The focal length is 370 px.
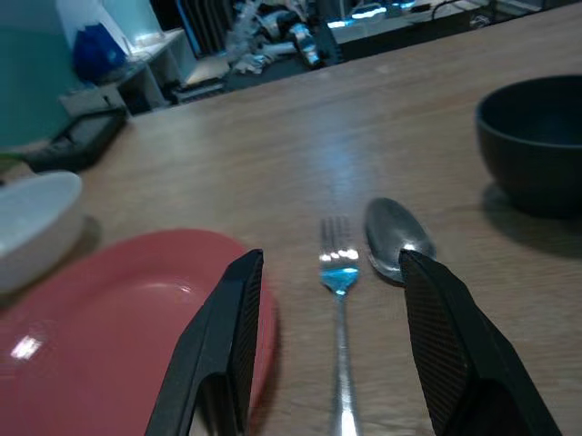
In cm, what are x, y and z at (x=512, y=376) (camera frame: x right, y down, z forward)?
(3.9, 2.9, 6.4)

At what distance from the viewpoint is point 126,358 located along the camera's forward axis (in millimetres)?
229

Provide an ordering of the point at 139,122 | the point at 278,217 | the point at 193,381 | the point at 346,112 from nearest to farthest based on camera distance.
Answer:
the point at 193,381 < the point at 278,217 < the point at 346,112 < the point at 139,122

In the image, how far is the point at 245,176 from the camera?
0.427 meters

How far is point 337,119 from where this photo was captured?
19.76 inches

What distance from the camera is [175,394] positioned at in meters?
0.062

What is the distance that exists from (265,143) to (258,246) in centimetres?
23.5

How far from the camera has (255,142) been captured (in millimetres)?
515

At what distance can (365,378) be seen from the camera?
0.184 metres

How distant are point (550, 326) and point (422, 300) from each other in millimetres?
139

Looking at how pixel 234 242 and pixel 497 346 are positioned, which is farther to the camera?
pixel 234 242

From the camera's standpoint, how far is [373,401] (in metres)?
0.174

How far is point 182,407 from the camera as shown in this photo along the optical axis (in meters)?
0.060

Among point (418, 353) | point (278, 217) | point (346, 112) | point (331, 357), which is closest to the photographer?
point (418, 353)

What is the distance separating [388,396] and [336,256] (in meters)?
0.106

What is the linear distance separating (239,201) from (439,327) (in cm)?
31.6

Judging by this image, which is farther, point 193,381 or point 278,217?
point 278,217

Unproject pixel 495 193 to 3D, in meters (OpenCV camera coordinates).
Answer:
(0.156, -0.015, 0.280)

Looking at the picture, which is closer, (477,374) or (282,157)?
(477,374)

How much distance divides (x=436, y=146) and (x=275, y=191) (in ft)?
0.552

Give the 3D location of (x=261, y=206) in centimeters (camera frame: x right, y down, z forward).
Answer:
(-2.9, -0.6, 35.8)

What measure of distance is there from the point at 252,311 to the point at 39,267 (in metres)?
0.337

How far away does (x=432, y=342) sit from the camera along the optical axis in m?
0.082
